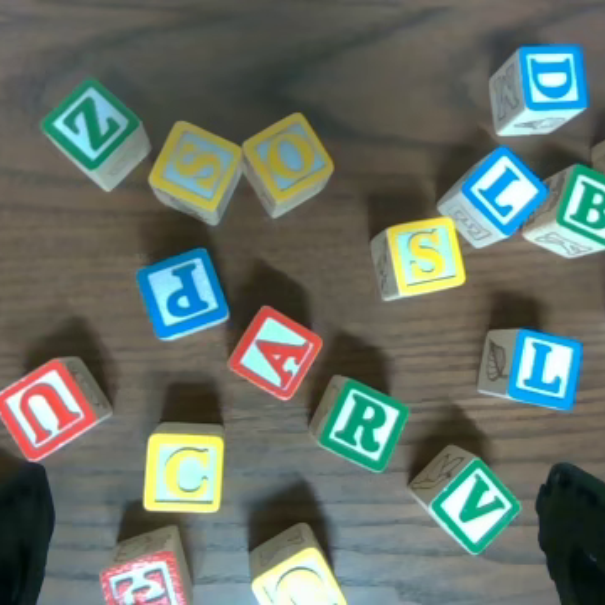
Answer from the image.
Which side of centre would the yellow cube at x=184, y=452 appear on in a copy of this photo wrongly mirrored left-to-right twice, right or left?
left
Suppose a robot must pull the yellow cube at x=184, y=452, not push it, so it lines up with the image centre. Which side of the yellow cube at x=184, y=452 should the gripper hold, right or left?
right
